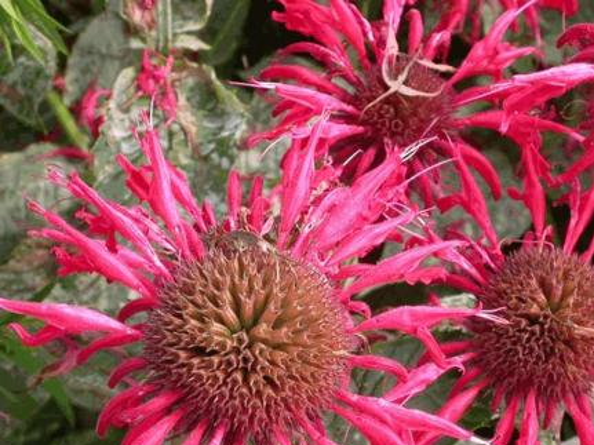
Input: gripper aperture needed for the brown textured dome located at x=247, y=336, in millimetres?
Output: 26 mm
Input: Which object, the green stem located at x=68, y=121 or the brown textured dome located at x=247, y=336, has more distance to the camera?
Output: the green stem
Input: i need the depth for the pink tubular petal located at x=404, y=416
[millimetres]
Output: 178 mm
